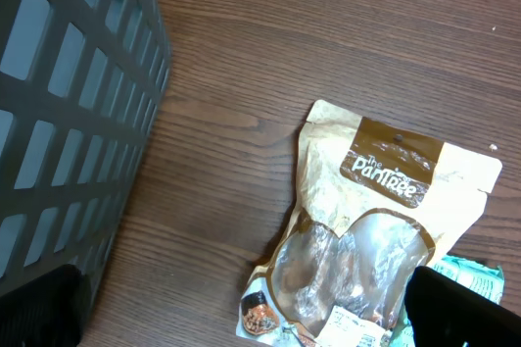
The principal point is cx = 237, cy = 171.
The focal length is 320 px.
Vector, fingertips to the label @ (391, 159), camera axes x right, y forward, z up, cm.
[12.8, 16.6, 4.4]
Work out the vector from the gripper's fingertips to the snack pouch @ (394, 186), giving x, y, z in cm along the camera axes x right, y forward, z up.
[12.9, 16.4, 2.1]
